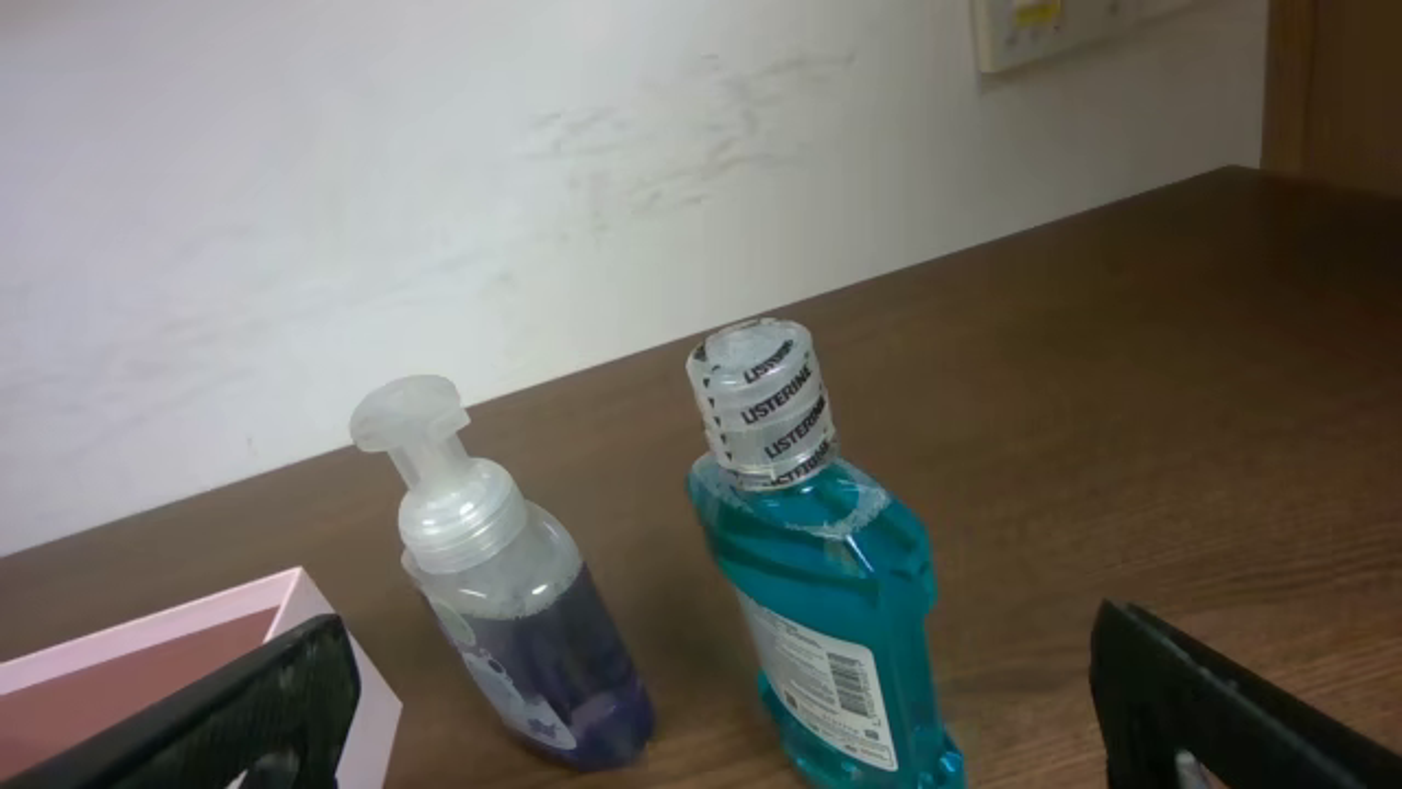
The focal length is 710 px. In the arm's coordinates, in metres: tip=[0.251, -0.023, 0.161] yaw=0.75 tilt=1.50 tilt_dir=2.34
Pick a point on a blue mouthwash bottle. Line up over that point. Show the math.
Blue mouthwash bottle: at (822, 592)
Spot straight below the gripper: below the picture
Offset right in the picture ≈ 0.016 m
Offset up in the picture ≈ 0.063 m
Picture right, in the arm's axes = (cos(yaw), sin(yaw)) = (cos(0.75), sin(0.75)) = (0.732, 0.682)
Picture up, in the arm's axes = (-sin(yaw), cos(yaw)) = (-0.682, 0.732)
Move = offset right × picture right + offset up × picture up = 0.016 × (0.732, 0.682) + 0.063 × (-0.682, 0.732) = (-0.031, 0.057) m
Goal = tip + move = (0.251, -0.023) + (-0.031, 0.057) = (0.220, 0.034) m
Distance to move = √((-0.031)² + 0.057²) = 0.065 m
Lined up to begin with (within 0.02 m)? 0.065 ≥ 0.02, so no
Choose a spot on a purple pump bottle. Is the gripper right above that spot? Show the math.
Purple pump bottle: at (515, 603)
Spot straight below the gripper: below the picture
Offset right in the picture ≈ -0.083 m
Offset up in the picture ≈ 0.105 m
Picture right, in the arm's axes = (cos(yaw), sin(yaw)) = (cos(0.75), sin(0.75)) = (0.732, 0.682)
Picture up, in the arm's axes = (-sin(yaw), cos(yaw)) = (-0.682, 0.732)
Move = offset right × picture right + offset up × picture up = -0.083 × (0.732, 0.682) + 0.105 × (-0.682, 0.732) = (-0.132, 0.020) m
Goal = tip + move = (0.251, -0.023) + (-0.132, 0.020) = (0.119, -0.003) m
Distance to move = √((-0.132)² + 0.020²) = 0.134 m
Lined up (within 0.02 m)? 0.134 ≥ 0.02, so no
